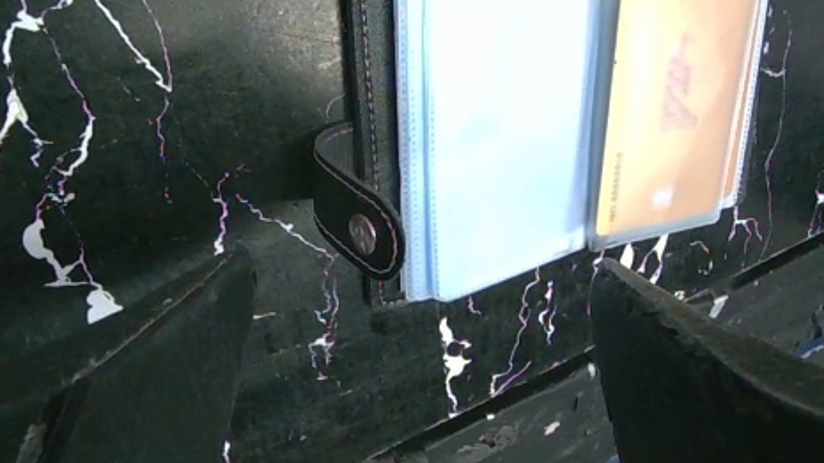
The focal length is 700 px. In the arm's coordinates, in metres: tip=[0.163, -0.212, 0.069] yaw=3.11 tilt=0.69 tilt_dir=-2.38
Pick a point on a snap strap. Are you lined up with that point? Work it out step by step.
Snap strap: at (355, 217)
Where the gripper would land if it went straight down: (401, 255)
Gap right in the image ≈ -0.005 m
Gap up in the image ≈ 0.006 m
Image right, in the arm's axes = (cos(yaw), sin(yaw)) = (cos(3.11), sin(3.11)) = (-1.000, 0.032)
Image up, in the arm's axes = (-sin(yaw), cos(yaw)) = (-0.032, -1.000)
Move = gap right * image right + gap up * image up = -0.005 * (-1.000, 0.032) + 0.006 * (-0.032, -1.000) = (0.005, -0.006) m
Target = tip + move = (0.163, -0.212) + (0.005, -0.006) = (0.168, -0.218) m
Distance to move = sqrt(0.005^2 + (-0.006)^2) = 0.008 m
Lined up (within 0.02 m)? 0.008 < 0.02, so yes
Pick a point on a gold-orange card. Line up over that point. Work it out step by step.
Gold-orange card: at (679, 98)
Where the gripper would land if it went straight down: (401, 255)
Gap right in the image ≈ 0.120 m
Gap up in the image ≈ 0.012 m
Image right, in the arm's axes = (cos(yaw), sin(yaw)) = (cos(3.11), sin(3.11)) = (-1.000, 0.032)
Image up, in the arm's axes = (-sin(yaw), cos(yaw)) = (-0.032, -1.000)
Move = gap right * image right + gap up * image up = 0.120 * (-1.000, 0.032) + 0.012 * (-0.032, -1.000) = (-0.120, -0.008) m
Target = tip + move = (0.163, -0.212) + (-0.120, -0.008) = (0.043, -0.220) m
Distance to move = sqrt((-0.120)^2 + (-0.008)^2) = 0.120 m
Lined up to begin with (within 0.02 m)? 0.120 >= 0.02, so no
